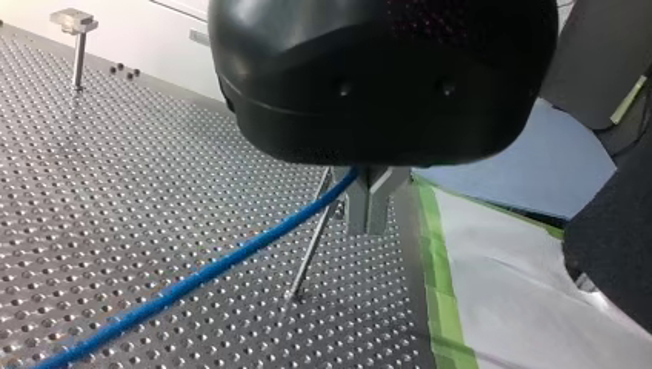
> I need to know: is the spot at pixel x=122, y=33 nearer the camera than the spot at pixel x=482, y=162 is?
no
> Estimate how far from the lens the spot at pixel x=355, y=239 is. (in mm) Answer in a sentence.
Relative to the camera, the spot at pixel x=355, y=239 sits at a depth of 614 mm.
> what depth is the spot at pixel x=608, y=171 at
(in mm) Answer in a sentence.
The estimated depth of the spot at pixel x=608, y=171 from the camera is 1091 mm.
